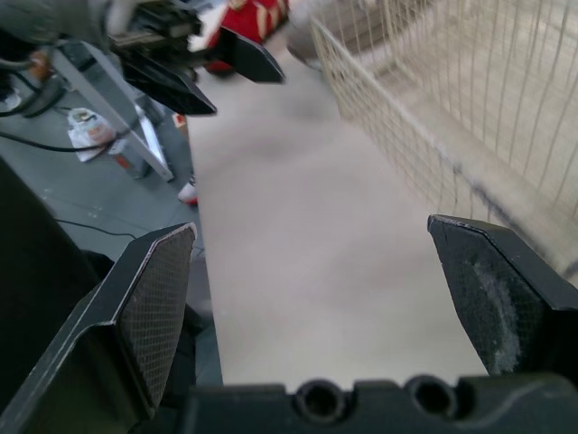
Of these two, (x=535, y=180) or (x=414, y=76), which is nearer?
(x=535, y=180)

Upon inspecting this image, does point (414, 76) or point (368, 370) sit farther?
point (414, 76)

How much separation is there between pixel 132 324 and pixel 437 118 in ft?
1.03

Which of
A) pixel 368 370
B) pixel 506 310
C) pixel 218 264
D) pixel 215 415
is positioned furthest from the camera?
pixel 218 264

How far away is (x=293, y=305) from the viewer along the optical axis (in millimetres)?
259

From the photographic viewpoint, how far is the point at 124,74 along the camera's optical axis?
0.25 m

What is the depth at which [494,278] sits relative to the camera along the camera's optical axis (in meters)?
0.07

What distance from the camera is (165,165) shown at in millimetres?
1509

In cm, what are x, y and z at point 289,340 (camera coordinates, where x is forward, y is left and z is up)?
(24.6, 0.1, -8.5)

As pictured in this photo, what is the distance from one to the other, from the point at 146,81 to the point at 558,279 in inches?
10.30

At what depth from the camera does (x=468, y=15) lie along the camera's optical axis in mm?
336

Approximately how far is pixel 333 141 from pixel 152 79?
169mm

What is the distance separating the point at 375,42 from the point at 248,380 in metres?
0.33

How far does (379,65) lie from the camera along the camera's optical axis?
360 mm

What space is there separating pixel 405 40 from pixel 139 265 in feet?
1.15

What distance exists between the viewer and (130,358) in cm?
6.3

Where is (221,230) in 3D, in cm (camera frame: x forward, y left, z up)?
(32.5, 6.4, -1.1)

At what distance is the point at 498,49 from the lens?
32.7cm

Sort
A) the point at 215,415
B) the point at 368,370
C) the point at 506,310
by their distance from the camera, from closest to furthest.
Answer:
the point at 215,415, the point at 506,310, the point at 368,370

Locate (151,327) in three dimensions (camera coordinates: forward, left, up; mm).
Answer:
(72, 29, -22)

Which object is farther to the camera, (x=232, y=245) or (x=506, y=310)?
(x=232, y=245)

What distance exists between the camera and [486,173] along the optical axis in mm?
265

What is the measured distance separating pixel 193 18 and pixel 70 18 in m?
0.10
